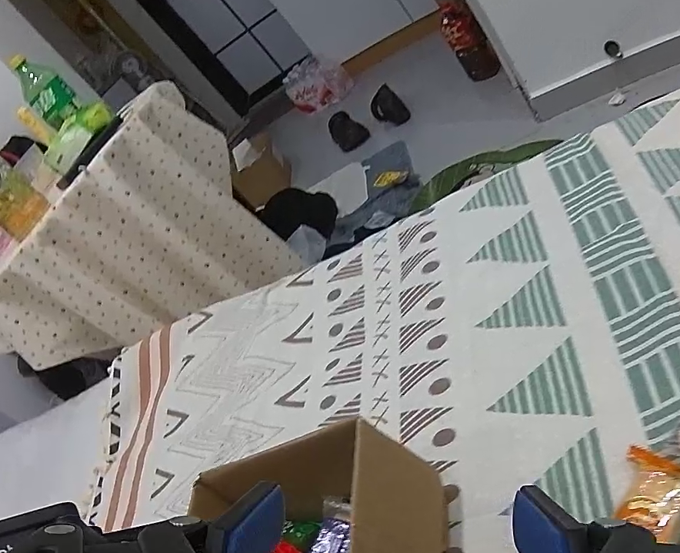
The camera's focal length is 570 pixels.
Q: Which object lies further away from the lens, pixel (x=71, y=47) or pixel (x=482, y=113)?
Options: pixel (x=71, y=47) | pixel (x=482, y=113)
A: pixel (x=71, y=47)
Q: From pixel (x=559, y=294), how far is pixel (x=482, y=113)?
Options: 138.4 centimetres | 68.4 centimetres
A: 138.4 centimetres
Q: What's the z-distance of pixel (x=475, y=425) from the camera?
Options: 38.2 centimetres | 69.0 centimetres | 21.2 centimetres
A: 38.2 centimetres
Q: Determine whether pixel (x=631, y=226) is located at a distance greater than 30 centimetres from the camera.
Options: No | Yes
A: Yes
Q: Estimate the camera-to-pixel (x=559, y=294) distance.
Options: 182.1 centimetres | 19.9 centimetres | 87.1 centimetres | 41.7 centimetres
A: 41.7 centimetres
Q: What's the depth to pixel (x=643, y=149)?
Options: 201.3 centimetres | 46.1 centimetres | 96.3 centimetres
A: 46.1 centimetres
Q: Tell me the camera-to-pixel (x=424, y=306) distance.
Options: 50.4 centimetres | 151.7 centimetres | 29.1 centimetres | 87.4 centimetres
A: 50.4 centimetres
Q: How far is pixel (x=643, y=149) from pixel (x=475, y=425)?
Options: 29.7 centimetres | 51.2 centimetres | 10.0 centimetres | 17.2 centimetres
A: 29.7 centimetres
